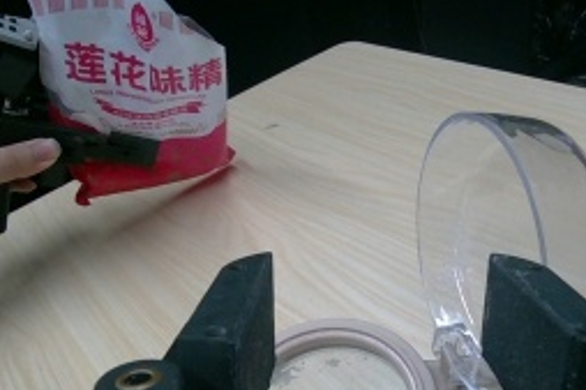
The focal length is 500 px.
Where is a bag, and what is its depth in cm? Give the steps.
Location: (132, 70)
Edges: (49, 95), (225, 62)
Apparent size = sqrt((225 - 49)^2 + (95 - 62)^2) = 179 px
Actual size ≈ 12.8 cm
Distance from the camera = focal length * actual size / apparent size = 500 * 12.8 / 179 = 35.8 cm
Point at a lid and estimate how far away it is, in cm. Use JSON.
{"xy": [487, 153], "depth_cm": 14.6}
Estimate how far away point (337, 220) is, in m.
0.400
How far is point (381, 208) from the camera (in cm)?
40.1
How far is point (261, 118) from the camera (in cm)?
55.8
